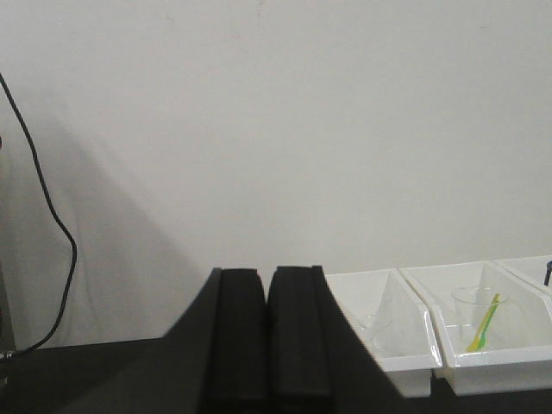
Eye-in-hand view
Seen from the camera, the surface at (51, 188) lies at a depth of 858 mm.
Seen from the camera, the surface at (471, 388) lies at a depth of 562 mm.
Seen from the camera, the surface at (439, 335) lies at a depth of 564 mm.
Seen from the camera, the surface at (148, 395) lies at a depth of 66 mm.
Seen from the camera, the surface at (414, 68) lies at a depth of 785 mm.
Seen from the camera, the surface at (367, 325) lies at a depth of 713 mm.
